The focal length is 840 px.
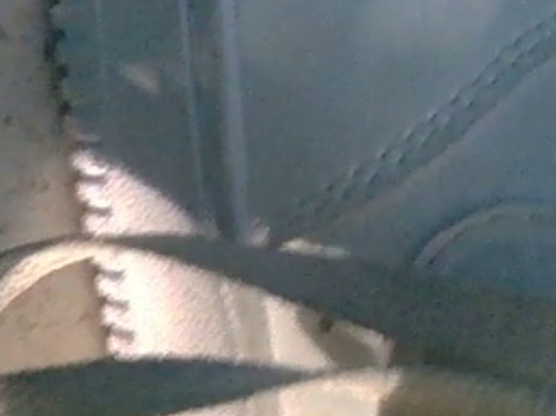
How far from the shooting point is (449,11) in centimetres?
9.8

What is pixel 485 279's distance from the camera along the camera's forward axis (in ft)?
0.311

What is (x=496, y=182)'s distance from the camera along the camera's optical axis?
0.317 feet

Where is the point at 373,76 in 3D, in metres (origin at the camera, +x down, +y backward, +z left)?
(-0.015, -0.098, -0.011)

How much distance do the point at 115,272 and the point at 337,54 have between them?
1.80 inches

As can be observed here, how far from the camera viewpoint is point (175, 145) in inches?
4.13

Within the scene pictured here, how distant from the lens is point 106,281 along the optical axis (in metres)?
0.122

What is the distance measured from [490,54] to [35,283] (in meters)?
0.068

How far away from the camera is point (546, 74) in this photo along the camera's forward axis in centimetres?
9.9

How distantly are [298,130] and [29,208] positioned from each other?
42 millimetres

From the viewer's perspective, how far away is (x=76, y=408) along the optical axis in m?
0.089

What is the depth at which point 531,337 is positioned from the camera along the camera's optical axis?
0.089 m

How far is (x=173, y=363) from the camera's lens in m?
0.090

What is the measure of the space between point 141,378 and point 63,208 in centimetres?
3.9

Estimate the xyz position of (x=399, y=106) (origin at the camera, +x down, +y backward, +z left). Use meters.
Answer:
(-0.012, -0.098, -0.014)

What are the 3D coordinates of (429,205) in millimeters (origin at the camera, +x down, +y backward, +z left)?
(0, -96, -17)
